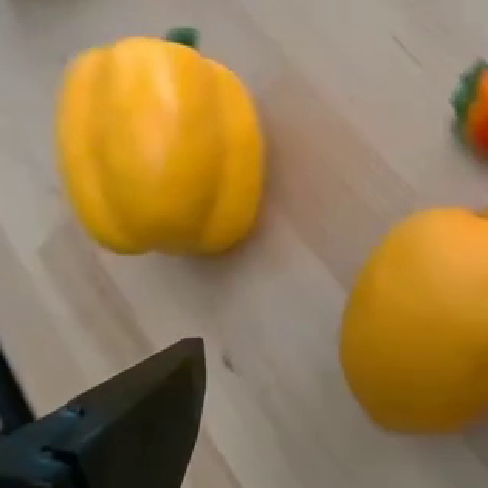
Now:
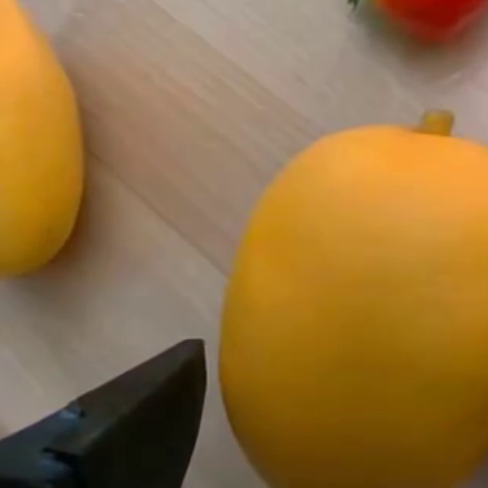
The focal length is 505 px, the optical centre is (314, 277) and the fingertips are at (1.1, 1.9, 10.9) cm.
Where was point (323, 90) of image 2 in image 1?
[425, 173]
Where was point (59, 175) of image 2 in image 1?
[256, 200]
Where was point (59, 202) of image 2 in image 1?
[247, 215]
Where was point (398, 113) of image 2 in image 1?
[470, 196]
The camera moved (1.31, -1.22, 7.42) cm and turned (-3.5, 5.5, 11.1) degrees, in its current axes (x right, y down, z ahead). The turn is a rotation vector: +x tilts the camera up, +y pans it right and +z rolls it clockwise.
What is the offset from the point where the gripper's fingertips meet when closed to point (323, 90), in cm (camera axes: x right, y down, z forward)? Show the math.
Match in image 1: (425, 173)
Lens distortion: small
Without the rotation = (425, 173) rotated by (3.5, -5.5, -11.1) degrees = (352, 127)
Parallax in y = 127 − 90 = 37 px
Pixels from centre = 127 − 277 = -150 px
Depth = (focal length × move down − pixels from centre × move ahead) / parallax = (505 × (-1.22) − (-150) × 7.42) / 37 = (-616.1 − (-1113)) / 37 = 496.9 / 37 = 13.4 cm
Right of the camera = (x − centre x) × depth / focal length = (323 − 314) × 13.4 / 505 = 0.2 cm
Down from the camera = (y − centre y) × depth / focal length = (90 − 277) × 13.4 / 505 = -5.0 cm
Offset = (right, down, depth) − fingertips = (0.2, -5.0, 13.4) − (1.1, 1.9, 10.9) = (-0.9, -6.9, 2.5) cm
Between the fingers? no
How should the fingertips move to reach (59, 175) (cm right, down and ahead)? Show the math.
Match in image 1: (256, 200)
Lens distortion: small
Without the rotation = (256, 200) rotated by (3.5, -5.5, -11.1) degrees = (188, 184)
Parallax in x = 188 − 59 = 129 px
Pixels from centre = 188 − 314 = -126 px
Depth = (focal length × move right − pixels from centre × move ahead) / parallax = (505 × 1.31 − (-126) × 7.42) / 129 = (661.55 − (-934.92)) / 129 = 1596.47 / 129 = 12.4 cm
Right of the camera = (x − centre x) × depth / focal length = (59 − 314) × 12.4 / 505 = -6.3 cm
Down from the camera = (y − centre y) × depth / focal length = (175 − 277) × 12.4 / 505 = -2.5 cm
Offset = (right, down, depth) − fingertips = (-6.3, -2.5, 12.4) − (1.1, 1.9, 10.9) = (-7.4, -4.4, 1.5) cm
Between the fingers? no
